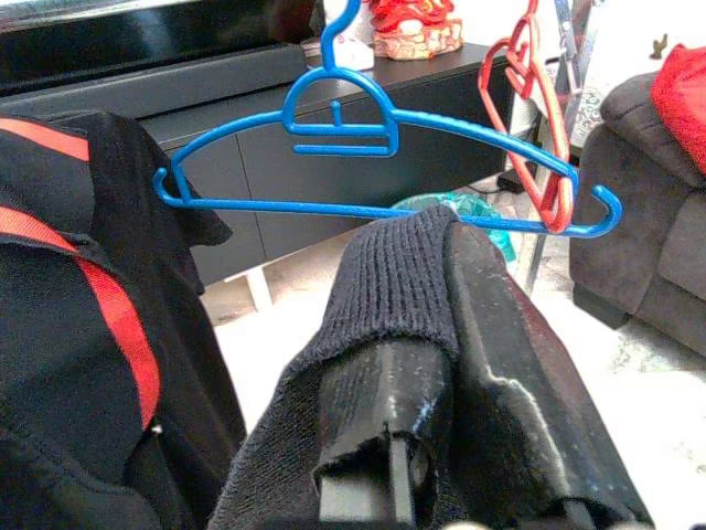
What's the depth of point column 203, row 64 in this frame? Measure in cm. 91.0
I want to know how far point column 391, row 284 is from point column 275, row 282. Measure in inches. 48.5
